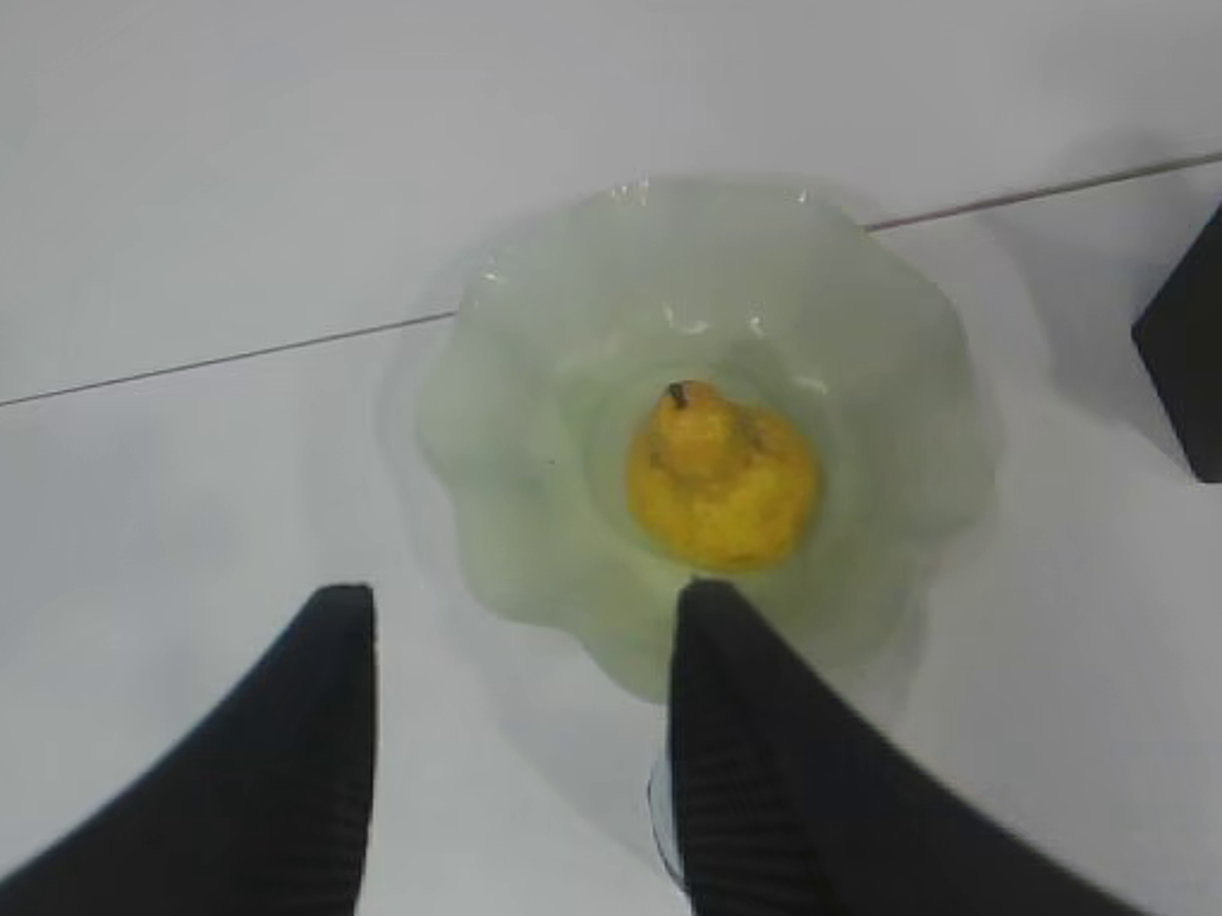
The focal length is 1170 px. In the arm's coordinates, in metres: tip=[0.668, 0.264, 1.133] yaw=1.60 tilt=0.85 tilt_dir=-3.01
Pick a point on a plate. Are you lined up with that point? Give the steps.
Plate: pixel (881, 326)
Spot straight below the gripper: (618, 891)
Error right in the picture ≈ 0.116 m
Error up in the picture ≈ 0.209 m
Picture right, in the arm's axes = (cos(yaw), sin(yaw)) = (cos(1.60), sin(1.60)) = (-0.029, 1.000)
Picture up, in the arm's axes = (-sin(yaw), cos(yaw)) = (-1.000, -0.029)
Move = error right × picture right + error up × picture up = 0.116 × (-0.029, 1.000) + 0.209 × (-1.000, -0.029) = (-0.212, 0.110) m
Target = tip + move = (0.668, 0.264) + (-0.212, 0.110) = (0.456, 0.374) m
Distance to move = √((-0.212)² + 0.110²) = 0.239 m
Lined up (within 0.02 m)? 0.239 ≥ 0.02, so no
